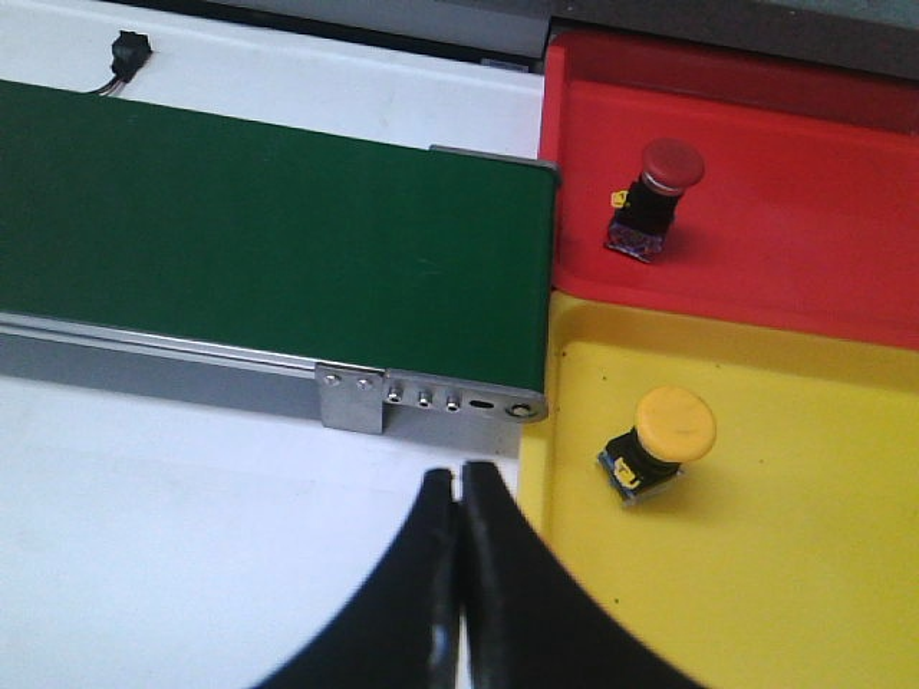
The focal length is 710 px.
Operator: From the wrist camera's view, toward which side should the red button @ (x=675, y=164) be moved to get in line with the gripper?
Robot: Left.
Operator: Up or down: where is the yellow button @ (x=675, y=424) in the image relative to the bright yellow tray @ (x=767, y=573)?
Robot: Up.
Operator: The bright yellow tray @ (x=767, y=573) remains still. In the picture, must the red button @ (x=675, y=164) travel down or up to get to it?
Robot: Down.
Operator: Would a 100 mm forward shift leave the gripper's fingertips beyond the red button @ (x=675, y=164)?
Robot: No.
Operator: Is it left or right that the bright yellow tray @ (x=767, y=573) needs to move in order to be horizontally centred in the image?
Robot: Left.
